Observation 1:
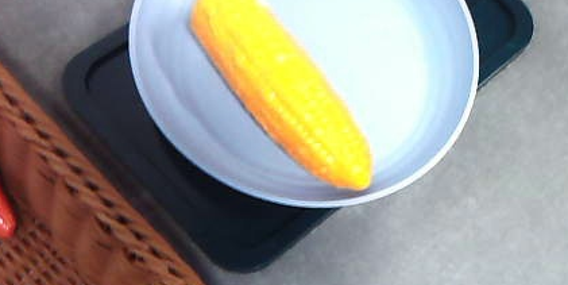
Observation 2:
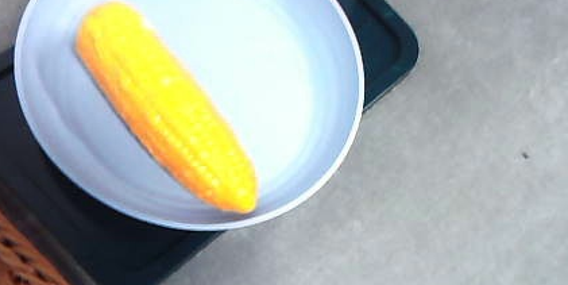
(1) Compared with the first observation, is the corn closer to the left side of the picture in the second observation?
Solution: yes
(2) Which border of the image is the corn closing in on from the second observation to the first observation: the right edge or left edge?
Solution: right edge
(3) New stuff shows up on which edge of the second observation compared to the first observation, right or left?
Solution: right
